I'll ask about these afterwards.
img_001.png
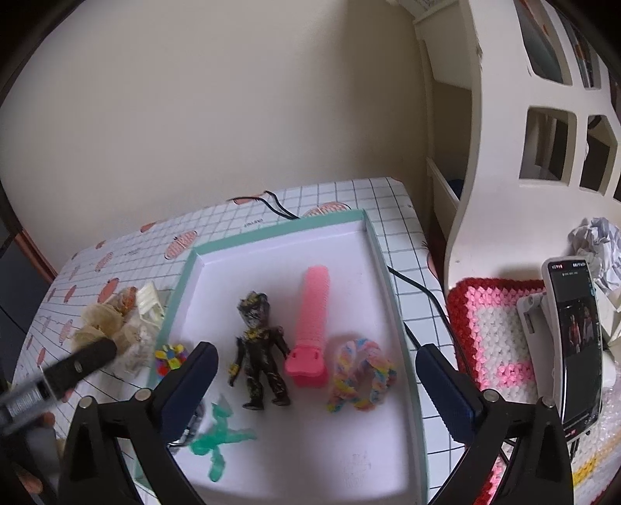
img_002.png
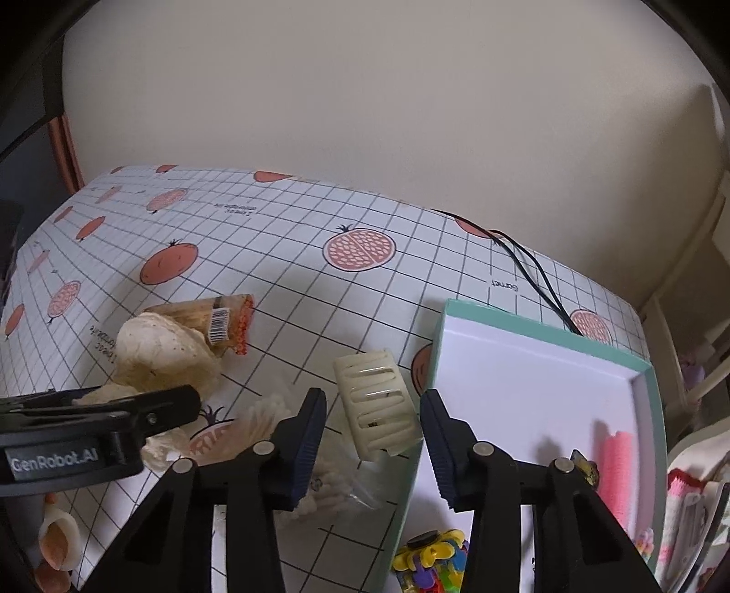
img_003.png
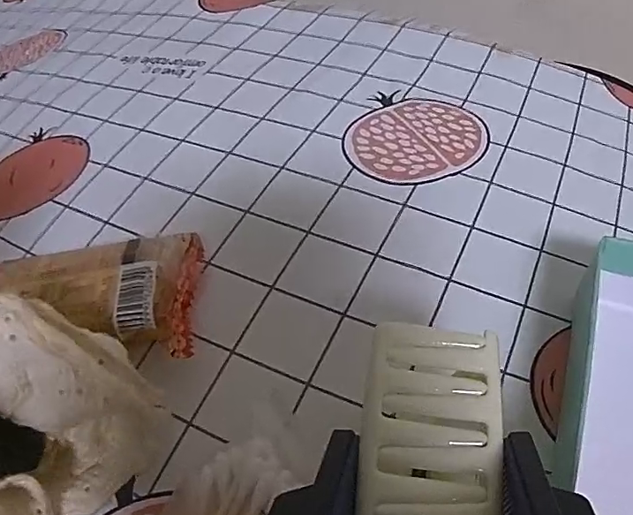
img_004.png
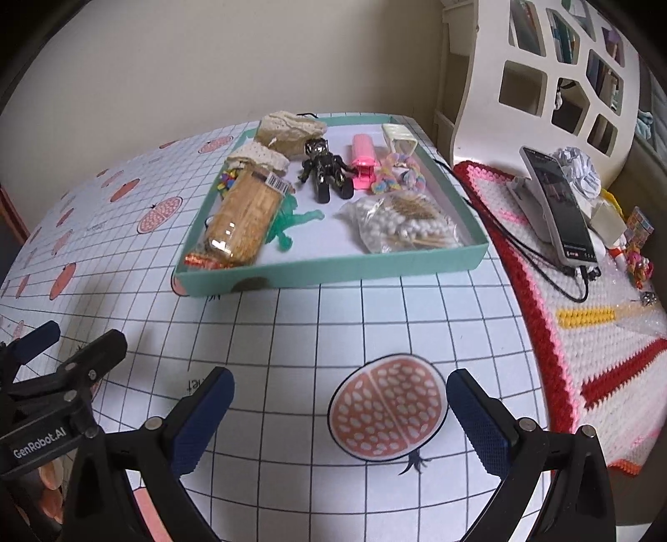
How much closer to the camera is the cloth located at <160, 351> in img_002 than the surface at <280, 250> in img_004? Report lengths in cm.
7.2

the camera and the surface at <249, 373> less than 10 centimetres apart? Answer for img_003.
no

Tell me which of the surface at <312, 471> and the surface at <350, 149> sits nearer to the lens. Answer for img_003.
surface at <312, 471>

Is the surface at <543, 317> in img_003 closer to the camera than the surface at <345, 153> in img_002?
yes

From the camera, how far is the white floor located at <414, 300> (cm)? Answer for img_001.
20.8

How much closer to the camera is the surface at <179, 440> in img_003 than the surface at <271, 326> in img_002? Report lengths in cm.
3.4

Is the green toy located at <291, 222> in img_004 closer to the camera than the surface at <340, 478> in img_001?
no

